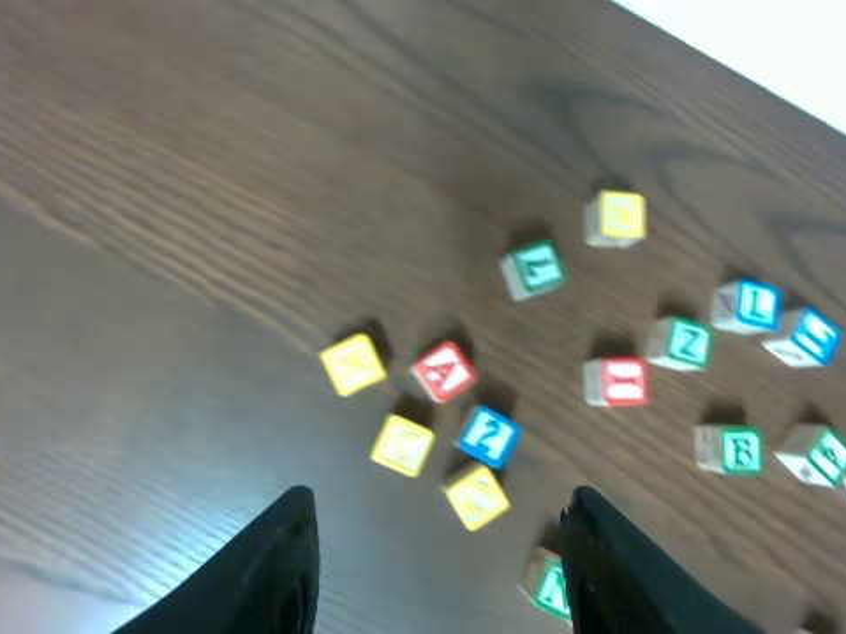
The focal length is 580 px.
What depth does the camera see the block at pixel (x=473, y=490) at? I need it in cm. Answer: 35.5cm
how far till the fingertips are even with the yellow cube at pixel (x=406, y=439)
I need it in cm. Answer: 21.4cm
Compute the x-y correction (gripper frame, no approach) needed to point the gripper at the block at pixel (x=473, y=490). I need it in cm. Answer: 2.4cm to the right, 18.0cm down
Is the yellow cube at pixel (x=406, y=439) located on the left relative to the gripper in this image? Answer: yes
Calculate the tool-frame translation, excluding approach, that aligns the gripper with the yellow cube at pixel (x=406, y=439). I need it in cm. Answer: 1.8cm to the left, 15.1cm down
